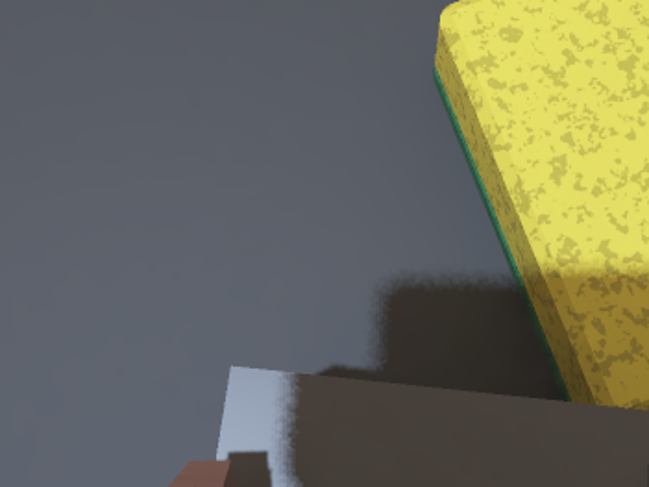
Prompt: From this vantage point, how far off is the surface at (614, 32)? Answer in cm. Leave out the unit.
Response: 14.8

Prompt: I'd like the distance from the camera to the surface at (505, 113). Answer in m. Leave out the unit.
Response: 0.146

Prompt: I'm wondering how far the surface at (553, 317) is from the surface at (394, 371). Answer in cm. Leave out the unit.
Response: 3.2

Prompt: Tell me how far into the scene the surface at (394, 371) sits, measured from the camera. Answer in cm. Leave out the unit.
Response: 16.5

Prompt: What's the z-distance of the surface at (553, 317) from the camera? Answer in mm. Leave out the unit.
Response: 146

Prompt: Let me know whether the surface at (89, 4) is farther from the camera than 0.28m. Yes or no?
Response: no

